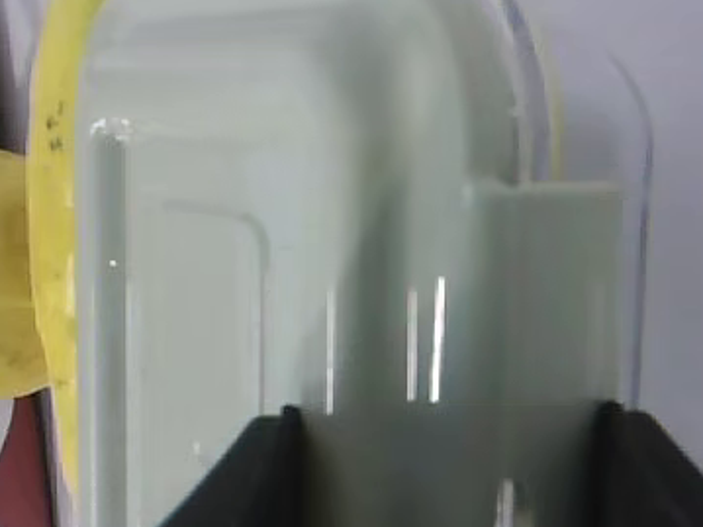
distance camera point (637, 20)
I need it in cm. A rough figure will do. 15cm.
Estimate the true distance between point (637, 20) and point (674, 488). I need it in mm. 81mm.
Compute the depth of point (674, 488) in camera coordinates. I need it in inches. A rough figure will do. 4in.
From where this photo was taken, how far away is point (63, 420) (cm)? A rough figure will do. 24cm.
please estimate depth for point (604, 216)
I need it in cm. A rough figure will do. 10cm.
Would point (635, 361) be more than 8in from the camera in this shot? No.
